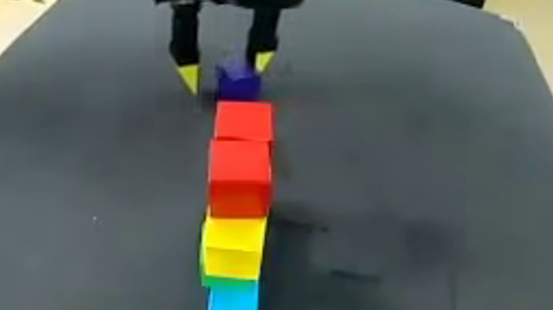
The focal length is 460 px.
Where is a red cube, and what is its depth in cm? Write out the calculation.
Position in the image: (239, 165)
Endpoints: (240, 141), (240, 217)
Apparent span = 217 - 141 = 76 px
Real span ≈ 3.9 cm
Depth = focal length * real span / apparent span = 460 * 3.9 / 76 = 23.6 cm
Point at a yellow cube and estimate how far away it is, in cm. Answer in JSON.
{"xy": [235, 241], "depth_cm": 22.7}
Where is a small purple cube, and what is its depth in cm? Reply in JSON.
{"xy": [239, 83], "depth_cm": 41.6}
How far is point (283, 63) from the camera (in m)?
0.488
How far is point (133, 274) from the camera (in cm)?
29.0
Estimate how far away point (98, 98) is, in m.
0.398
